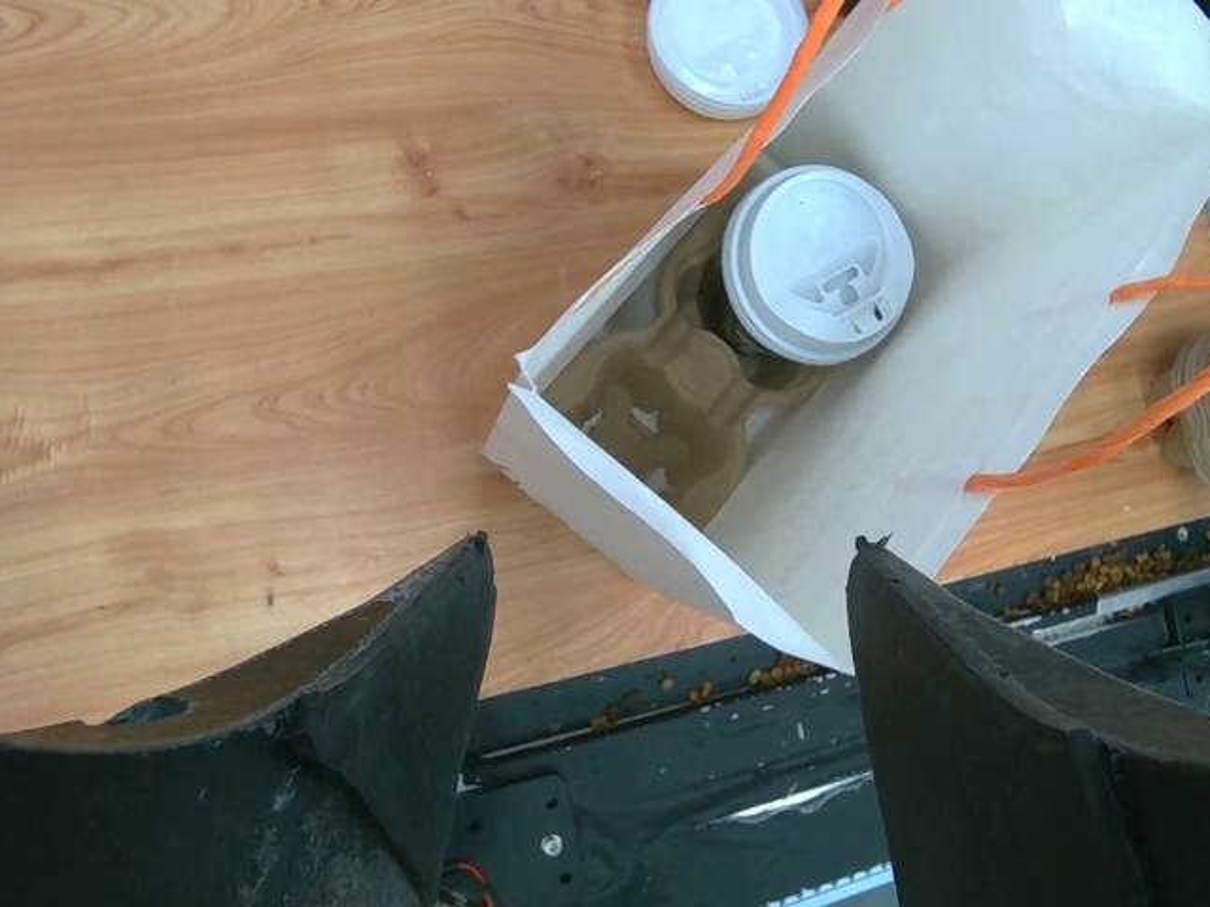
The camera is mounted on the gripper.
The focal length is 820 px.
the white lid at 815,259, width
That'd be about 86 millimetres.

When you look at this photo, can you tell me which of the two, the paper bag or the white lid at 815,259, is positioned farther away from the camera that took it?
The white lid.

